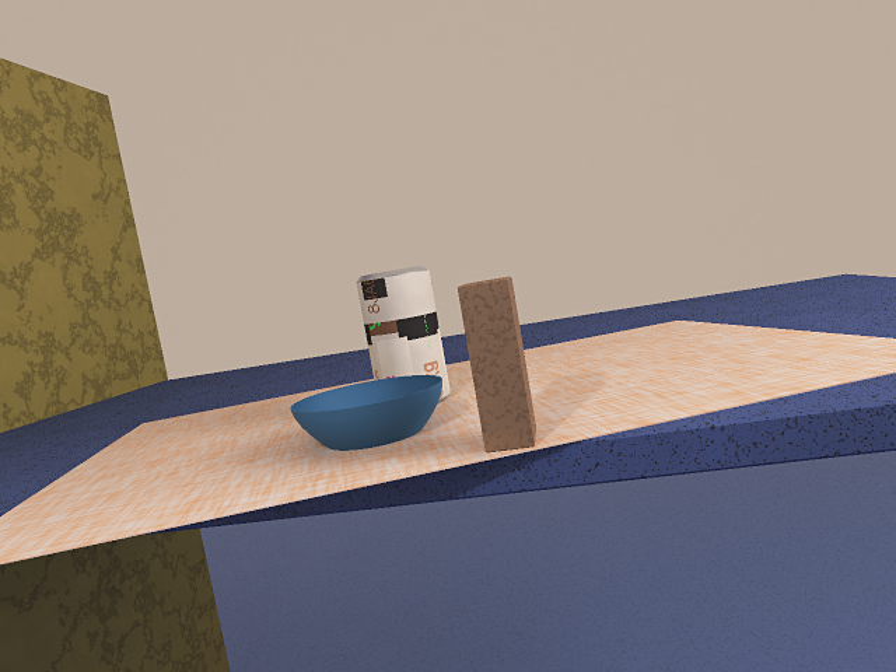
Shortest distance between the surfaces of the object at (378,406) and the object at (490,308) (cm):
4.5 centimeters
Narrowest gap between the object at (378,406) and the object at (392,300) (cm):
1.9 centimeters
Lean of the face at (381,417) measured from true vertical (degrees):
26 deg
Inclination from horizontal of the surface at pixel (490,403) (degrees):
90 deg
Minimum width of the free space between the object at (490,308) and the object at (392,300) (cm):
14.0 centimeters
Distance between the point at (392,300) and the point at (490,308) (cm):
19.1 centimeters
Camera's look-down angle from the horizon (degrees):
5 deg
